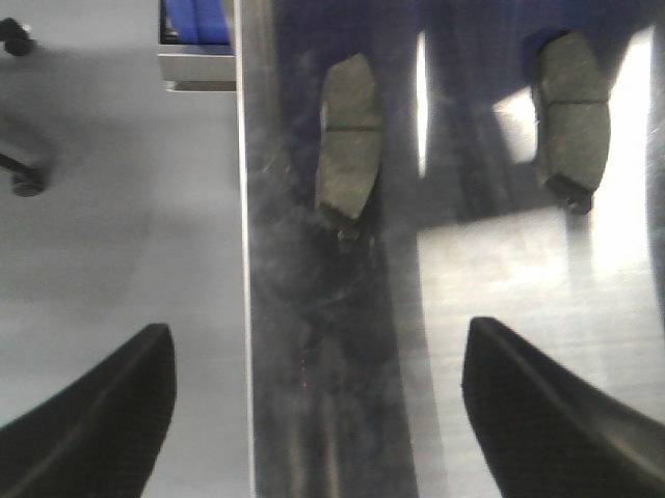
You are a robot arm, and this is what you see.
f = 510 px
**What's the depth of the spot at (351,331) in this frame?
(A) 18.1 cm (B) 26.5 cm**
B

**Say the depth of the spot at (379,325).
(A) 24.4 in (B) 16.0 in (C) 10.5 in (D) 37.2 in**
C

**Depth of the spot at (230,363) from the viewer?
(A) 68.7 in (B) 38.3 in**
B

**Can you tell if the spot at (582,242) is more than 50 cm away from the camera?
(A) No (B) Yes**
A

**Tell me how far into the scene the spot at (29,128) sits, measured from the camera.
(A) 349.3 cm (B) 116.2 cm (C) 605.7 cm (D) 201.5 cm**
B

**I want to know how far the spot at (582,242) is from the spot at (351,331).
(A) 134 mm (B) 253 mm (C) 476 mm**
A

